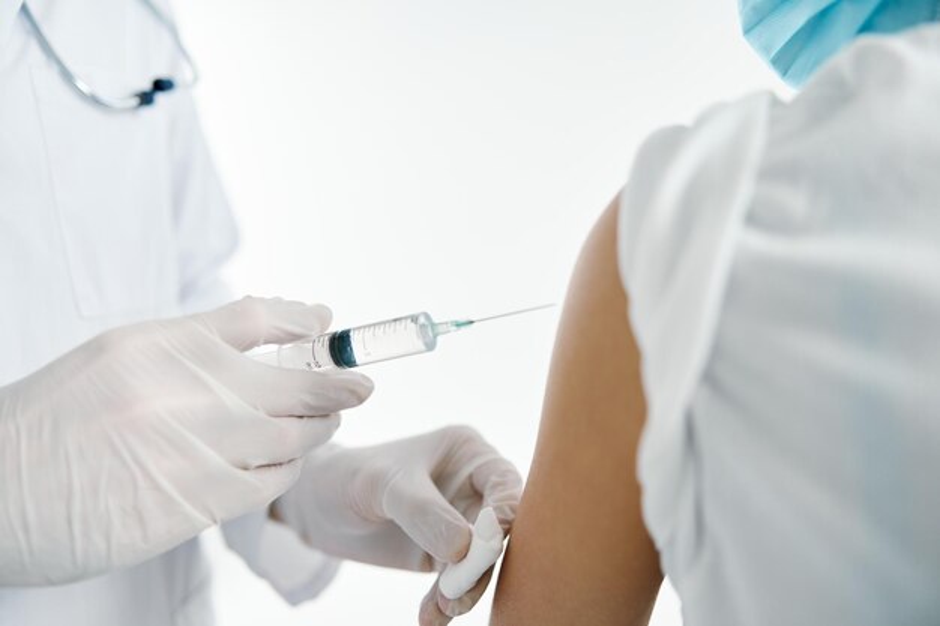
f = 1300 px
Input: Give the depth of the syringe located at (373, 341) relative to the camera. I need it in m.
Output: Around 0.542 m
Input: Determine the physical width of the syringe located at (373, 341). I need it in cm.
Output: Around 1.5 cm
